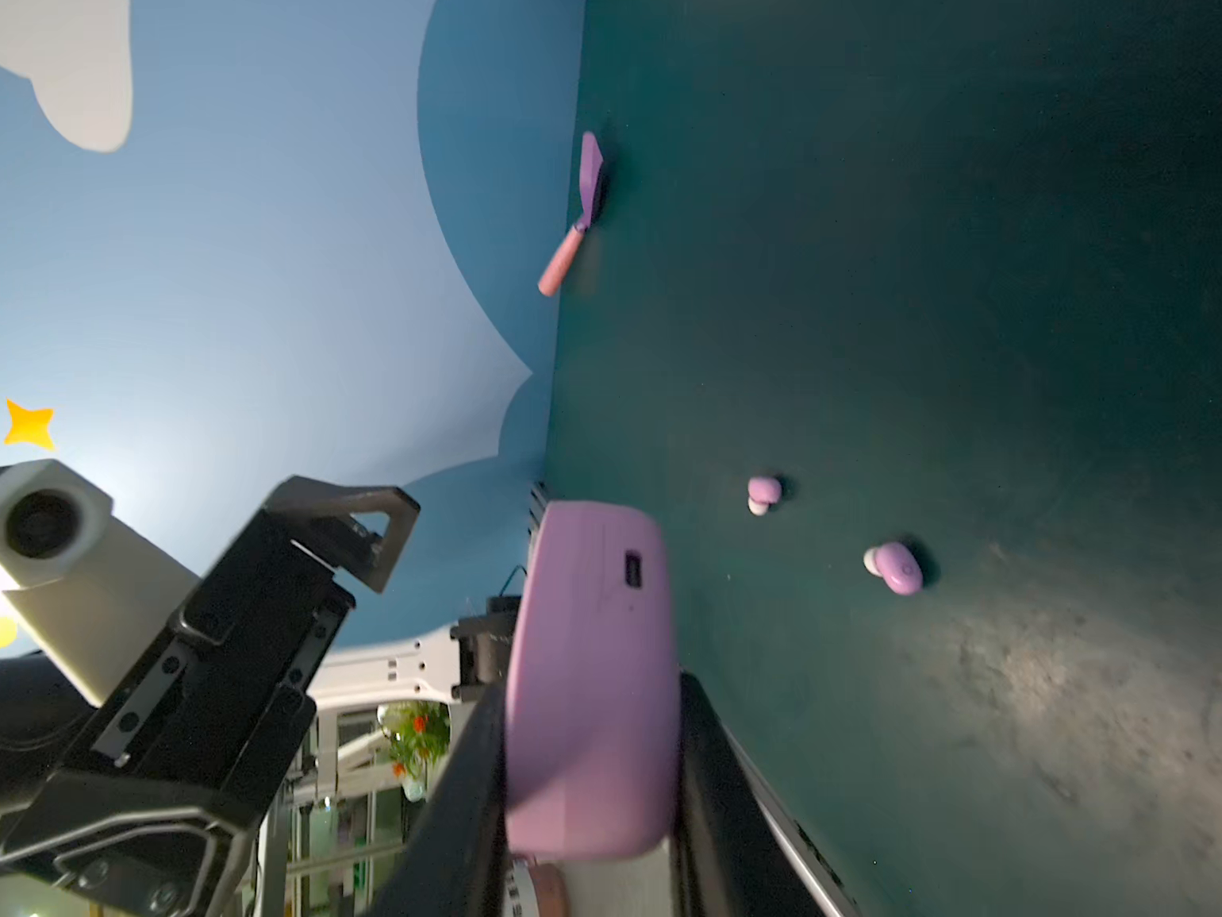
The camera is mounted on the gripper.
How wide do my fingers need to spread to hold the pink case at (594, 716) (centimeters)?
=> 2.5cm
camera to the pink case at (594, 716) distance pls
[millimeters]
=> 74mm
